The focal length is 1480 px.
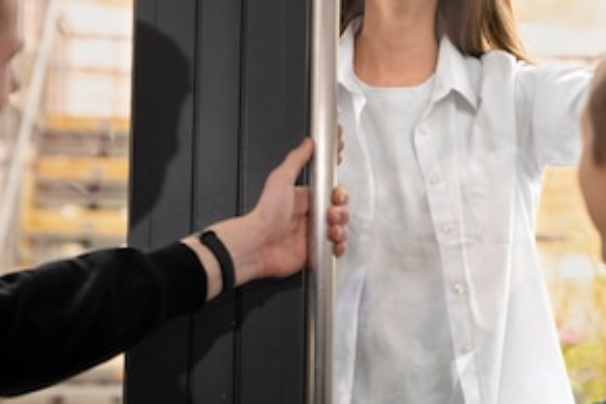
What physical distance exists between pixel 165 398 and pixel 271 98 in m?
0.42

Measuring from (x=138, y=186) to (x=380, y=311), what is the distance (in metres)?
0.36

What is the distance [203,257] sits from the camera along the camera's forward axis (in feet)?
6.07

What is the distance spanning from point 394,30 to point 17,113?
51 centimetres

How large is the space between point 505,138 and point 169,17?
1.54 feet

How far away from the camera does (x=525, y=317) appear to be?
195 centimetres

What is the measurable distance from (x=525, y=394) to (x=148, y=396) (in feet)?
1.62

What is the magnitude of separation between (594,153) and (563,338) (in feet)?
1.78

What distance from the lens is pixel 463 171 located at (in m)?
1.96

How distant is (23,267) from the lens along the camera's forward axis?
198 cm

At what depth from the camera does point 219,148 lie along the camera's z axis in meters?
1.94

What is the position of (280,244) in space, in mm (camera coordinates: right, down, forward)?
(-29, 55, 1916)

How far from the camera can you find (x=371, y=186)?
196 centimetres

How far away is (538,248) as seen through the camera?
1.95 metres

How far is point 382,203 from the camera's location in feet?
6.41

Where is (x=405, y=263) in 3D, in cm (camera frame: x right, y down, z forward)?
(13, 8, 195)

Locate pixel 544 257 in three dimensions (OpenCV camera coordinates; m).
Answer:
(0.32, 0.07, 1.94)

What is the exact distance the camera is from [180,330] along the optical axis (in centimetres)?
196
